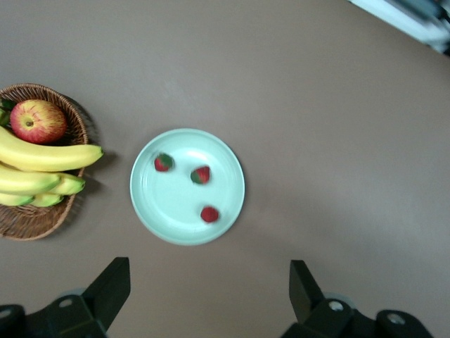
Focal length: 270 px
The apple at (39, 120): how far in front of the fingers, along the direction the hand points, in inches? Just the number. 10.5
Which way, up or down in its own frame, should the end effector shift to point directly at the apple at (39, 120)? up
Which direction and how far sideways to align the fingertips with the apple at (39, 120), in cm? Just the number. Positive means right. -28.2
